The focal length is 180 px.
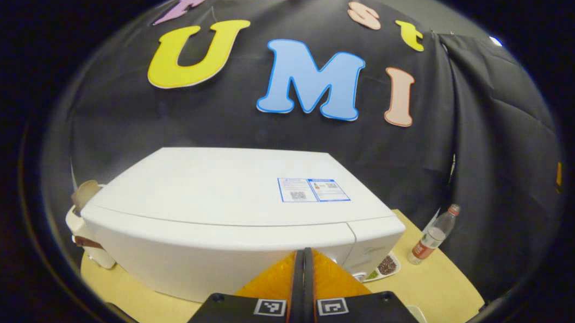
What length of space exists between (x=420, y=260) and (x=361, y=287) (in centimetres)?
45.7

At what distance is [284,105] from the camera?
53.7cm

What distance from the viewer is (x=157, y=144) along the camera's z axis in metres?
0.46

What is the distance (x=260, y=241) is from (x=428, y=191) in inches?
36.77

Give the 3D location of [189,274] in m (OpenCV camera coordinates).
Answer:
(-0.117, 0.141, 0.133)

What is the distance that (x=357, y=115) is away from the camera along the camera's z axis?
0.58 meters

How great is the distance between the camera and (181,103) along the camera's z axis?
452 mm

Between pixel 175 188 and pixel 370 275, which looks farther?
pixel 370 275

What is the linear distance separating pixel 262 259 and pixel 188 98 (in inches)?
21.69

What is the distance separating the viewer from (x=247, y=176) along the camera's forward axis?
9.65 inches

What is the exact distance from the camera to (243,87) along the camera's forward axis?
49.6 centimetres

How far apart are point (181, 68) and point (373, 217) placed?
0.64m

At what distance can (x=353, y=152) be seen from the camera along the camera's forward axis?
0.62 metres

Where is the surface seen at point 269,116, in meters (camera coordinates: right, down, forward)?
(-0.060, -0.164, 0.545)

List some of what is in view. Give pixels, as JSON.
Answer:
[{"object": "wooden table", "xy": [134, 303]}]

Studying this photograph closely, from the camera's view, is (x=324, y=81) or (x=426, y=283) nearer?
(x=426, y=283)

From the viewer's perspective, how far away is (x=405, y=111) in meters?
0.59

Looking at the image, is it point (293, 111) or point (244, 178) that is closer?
point (244, 178)
